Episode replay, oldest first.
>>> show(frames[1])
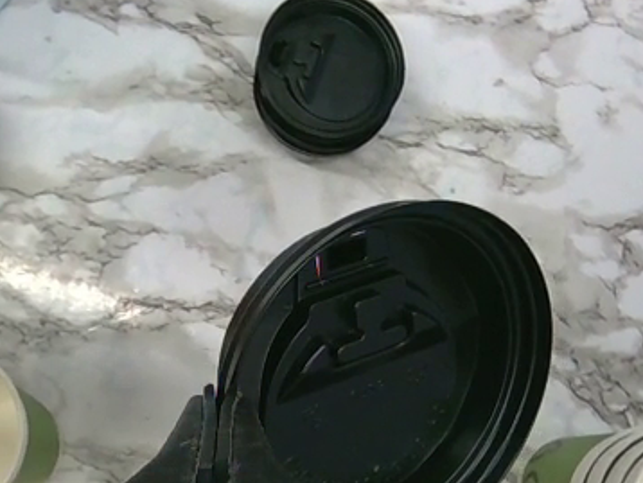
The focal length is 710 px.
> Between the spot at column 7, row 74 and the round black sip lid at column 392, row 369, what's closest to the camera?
the round black sip lid at column 392, row 369
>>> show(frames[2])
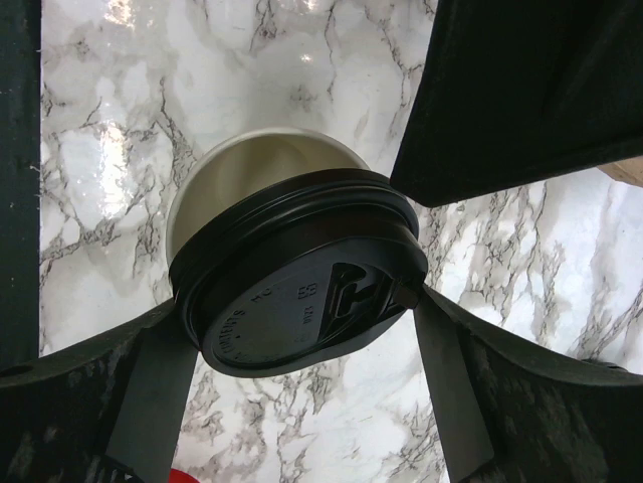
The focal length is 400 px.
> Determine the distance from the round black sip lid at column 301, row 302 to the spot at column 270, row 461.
29.1 cm
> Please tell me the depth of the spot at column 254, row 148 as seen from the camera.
13.0 cm
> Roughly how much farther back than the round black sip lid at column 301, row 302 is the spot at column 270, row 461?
22.9 cm
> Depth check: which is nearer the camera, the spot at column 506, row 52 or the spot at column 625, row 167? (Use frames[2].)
the spot at column 506, row 52
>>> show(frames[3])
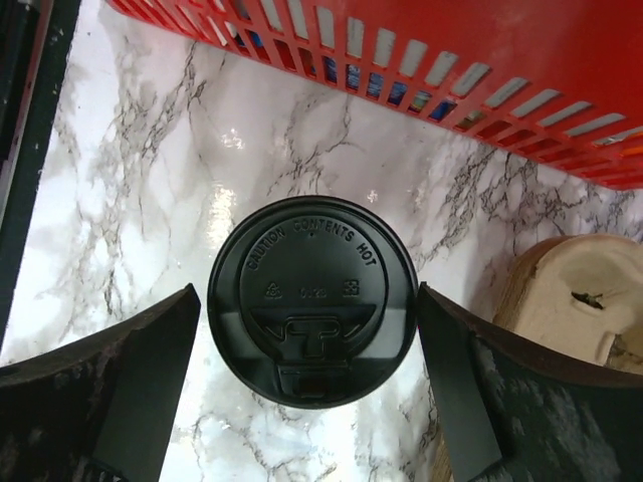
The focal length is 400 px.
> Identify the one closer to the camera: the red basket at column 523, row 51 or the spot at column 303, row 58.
the red basket at column 523, row 51
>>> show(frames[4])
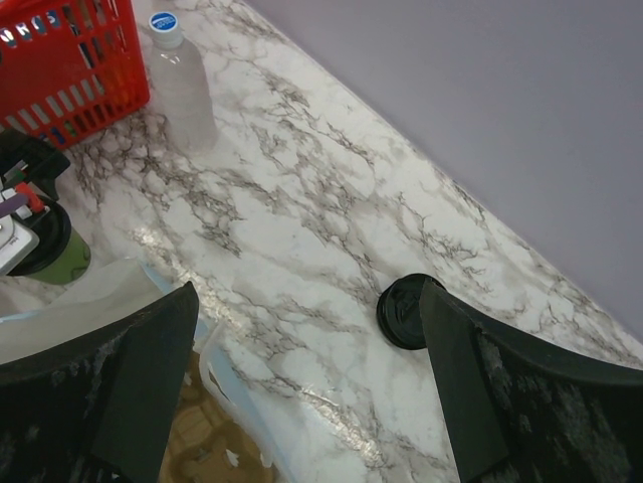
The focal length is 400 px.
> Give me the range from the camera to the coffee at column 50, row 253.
40.5 cm
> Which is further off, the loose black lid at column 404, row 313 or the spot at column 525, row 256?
the spot at column 525, row 256
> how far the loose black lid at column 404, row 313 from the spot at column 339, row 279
10.4 cm
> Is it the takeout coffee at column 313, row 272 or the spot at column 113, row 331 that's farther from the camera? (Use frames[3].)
the takeout coffee at column 313, row 272
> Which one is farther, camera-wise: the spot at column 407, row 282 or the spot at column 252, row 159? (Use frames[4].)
the spot at column 252, row 159
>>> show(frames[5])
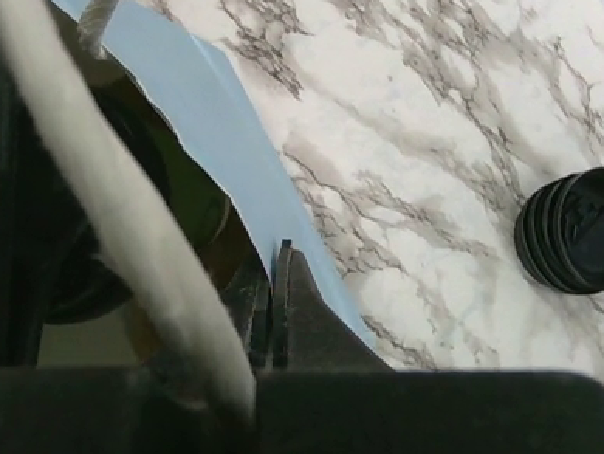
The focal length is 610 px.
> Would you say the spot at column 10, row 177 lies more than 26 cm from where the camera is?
no
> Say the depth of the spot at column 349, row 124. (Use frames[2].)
25.5 cm
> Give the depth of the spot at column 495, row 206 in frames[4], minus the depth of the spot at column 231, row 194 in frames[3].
33.6 cm
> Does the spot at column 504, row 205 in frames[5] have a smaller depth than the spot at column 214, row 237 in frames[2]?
no
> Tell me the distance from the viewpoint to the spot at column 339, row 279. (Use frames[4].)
55.1 cm
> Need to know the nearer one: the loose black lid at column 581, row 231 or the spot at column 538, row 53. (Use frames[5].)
the loose black lid at column 581, row 231
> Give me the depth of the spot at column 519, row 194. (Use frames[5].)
50.3 cm
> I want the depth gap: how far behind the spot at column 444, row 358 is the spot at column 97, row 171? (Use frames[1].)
28.1 cm
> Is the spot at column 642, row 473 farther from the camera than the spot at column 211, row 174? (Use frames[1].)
no
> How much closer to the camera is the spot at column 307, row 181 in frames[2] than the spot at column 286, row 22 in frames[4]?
57.2 cm
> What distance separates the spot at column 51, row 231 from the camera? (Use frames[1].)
45.7 cm
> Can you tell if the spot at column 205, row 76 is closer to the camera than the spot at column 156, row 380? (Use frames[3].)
no
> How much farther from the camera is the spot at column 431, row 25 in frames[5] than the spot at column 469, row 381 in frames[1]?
32.0 cm
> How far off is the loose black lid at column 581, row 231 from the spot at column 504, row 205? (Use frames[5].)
6.4 cm
